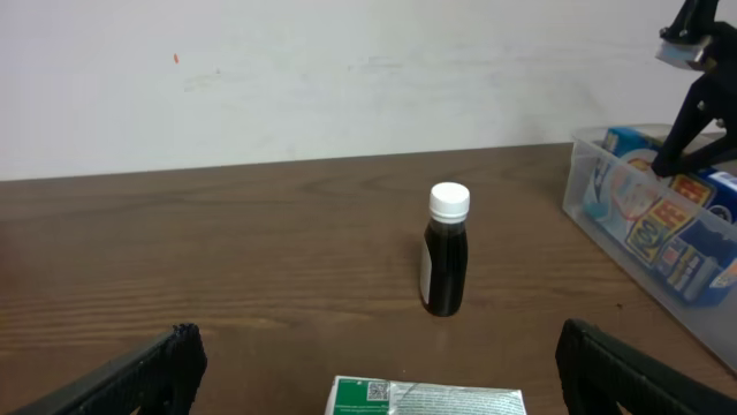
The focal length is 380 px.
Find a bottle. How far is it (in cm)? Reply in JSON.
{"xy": [446, 243], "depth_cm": 28.9}
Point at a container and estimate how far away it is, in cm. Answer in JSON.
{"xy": [707, 321], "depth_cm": 28.1}
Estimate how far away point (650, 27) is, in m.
0.562
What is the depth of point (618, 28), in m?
0.558
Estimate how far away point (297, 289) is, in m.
0.356
